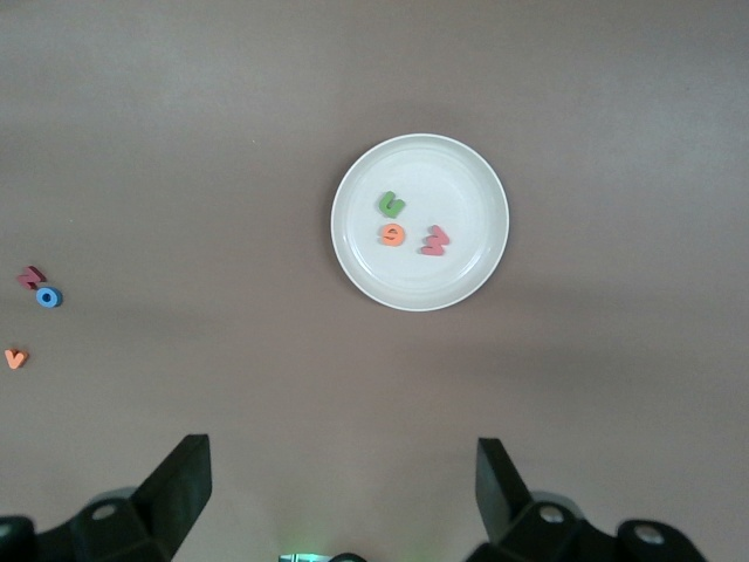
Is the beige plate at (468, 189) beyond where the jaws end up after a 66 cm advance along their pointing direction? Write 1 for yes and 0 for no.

0

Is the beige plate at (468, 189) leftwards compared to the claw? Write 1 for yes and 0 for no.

0

